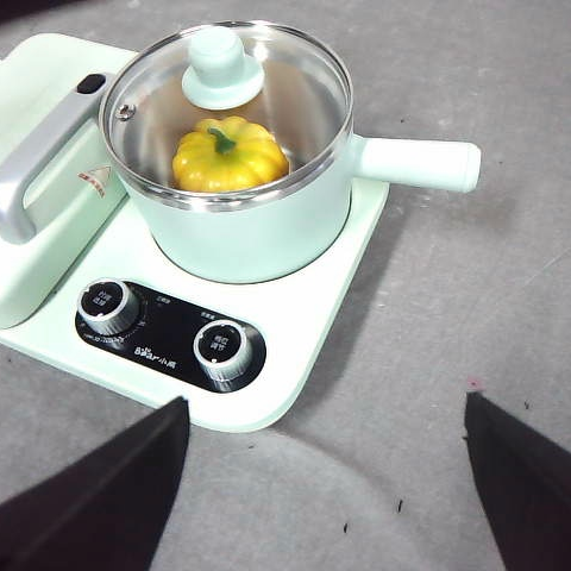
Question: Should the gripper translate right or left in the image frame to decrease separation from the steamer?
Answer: left

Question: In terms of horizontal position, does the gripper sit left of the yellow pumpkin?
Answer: No.

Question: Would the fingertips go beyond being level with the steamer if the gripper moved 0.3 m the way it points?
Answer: Yes.

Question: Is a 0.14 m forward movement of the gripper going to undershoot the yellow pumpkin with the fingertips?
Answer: Yes.

